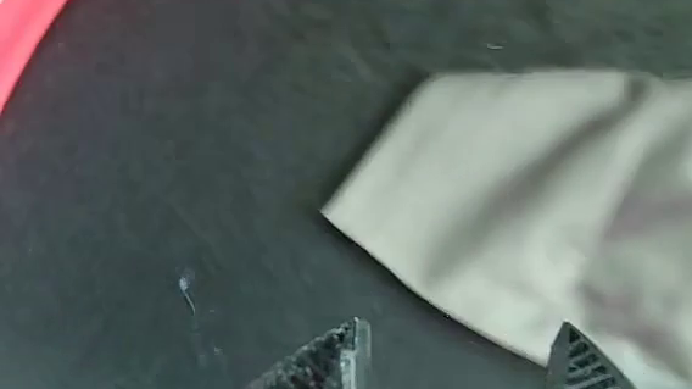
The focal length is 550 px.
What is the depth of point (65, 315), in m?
0.239
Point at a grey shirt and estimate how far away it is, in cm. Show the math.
Location: (574, 198)
Opposite edges: (536, 362), (674, 79)
Size in pixels = √((674 - 536)² + (362 - 79)²) = 315 px
True size ≈ 12.3 cm
Depth = focal length × true size / size in pixels = 550 × 12.3 / 315 = 21.5 cm
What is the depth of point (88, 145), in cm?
22.5
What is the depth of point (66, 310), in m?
0.239
